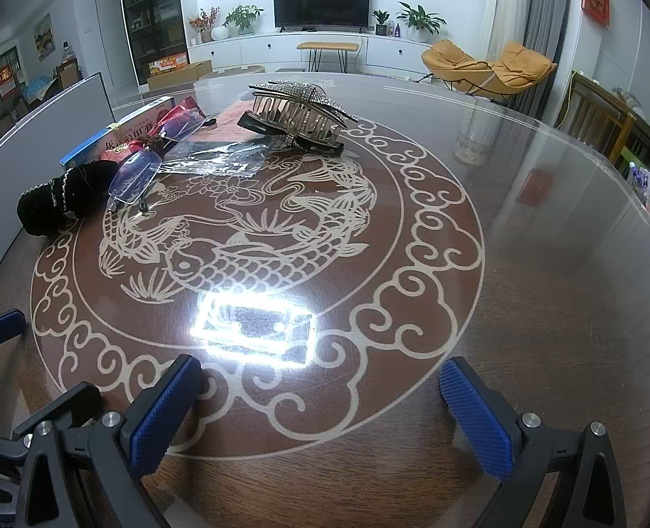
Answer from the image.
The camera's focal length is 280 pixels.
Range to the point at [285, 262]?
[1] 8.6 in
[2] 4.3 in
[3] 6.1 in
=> 3
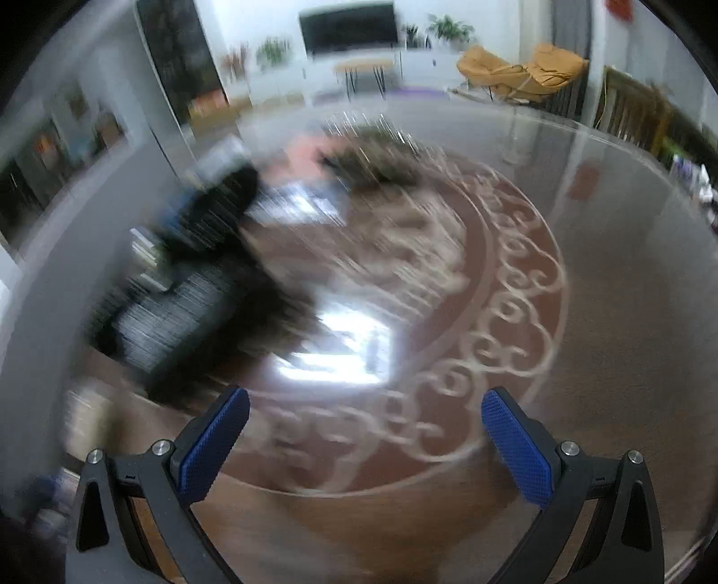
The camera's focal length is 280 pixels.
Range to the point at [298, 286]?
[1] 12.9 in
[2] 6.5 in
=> 2
